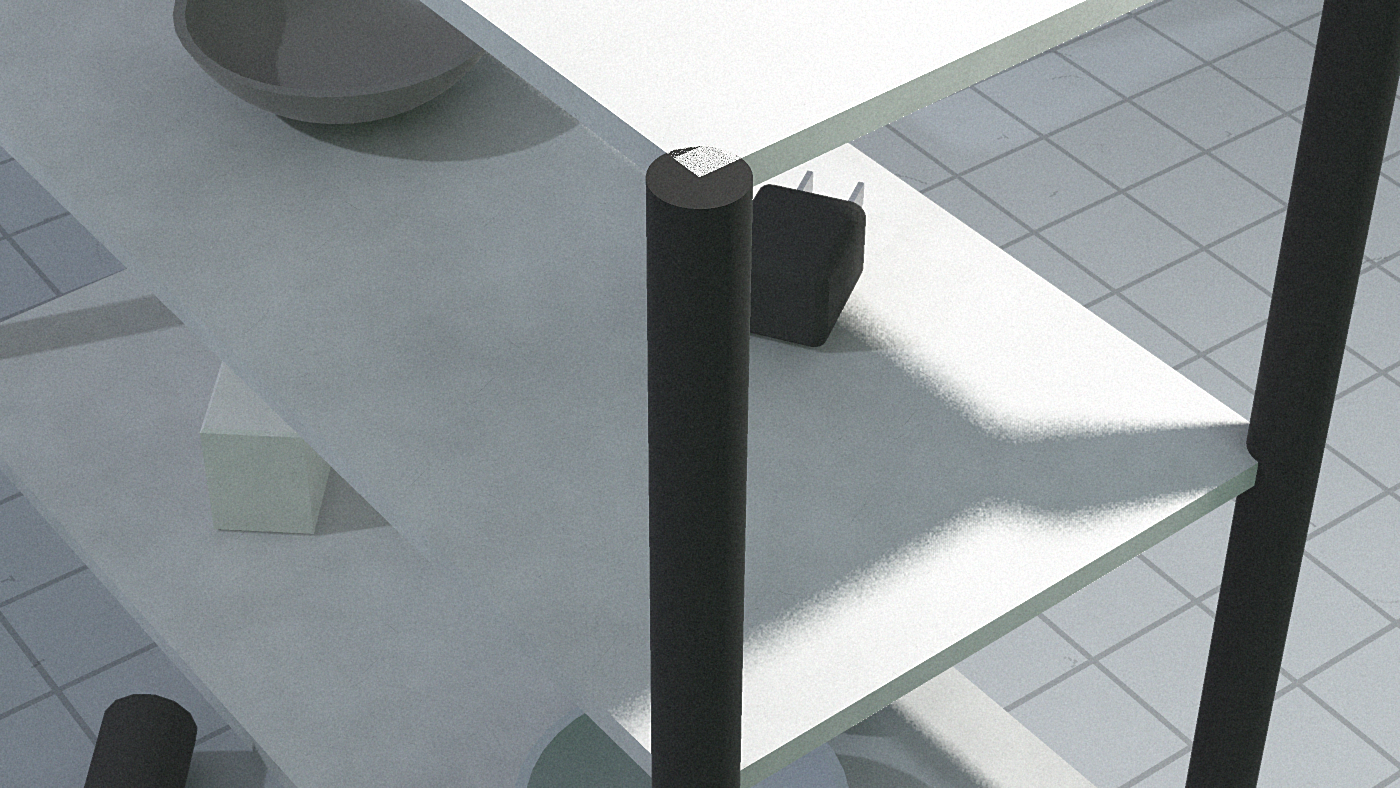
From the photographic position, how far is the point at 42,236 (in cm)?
90.5

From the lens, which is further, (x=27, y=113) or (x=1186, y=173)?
(x=1186, y=173)

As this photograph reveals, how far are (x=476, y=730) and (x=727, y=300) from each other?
1.044ft

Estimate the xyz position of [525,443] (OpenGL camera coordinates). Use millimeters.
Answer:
(-38, -11, -599)

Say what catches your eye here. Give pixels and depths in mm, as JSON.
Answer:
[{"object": "bowl", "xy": [326, 54], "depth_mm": 708}]

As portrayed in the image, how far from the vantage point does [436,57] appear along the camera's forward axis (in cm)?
70.6

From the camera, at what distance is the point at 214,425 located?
764 mm

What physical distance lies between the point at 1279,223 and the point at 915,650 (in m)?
0.41

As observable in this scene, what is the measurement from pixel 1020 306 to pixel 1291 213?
9.4 centimetres

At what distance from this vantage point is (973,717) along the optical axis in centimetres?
73.3

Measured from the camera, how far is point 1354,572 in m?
0.79

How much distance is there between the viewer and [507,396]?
0.61m

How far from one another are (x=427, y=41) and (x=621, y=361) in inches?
5.34

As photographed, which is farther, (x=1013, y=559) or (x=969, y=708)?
(x=969, y=708)

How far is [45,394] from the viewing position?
2.734 ft

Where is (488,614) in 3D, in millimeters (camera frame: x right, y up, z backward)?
(-44, -45, -566)

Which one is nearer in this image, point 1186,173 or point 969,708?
point 969,708

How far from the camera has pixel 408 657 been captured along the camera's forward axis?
74.9 cm
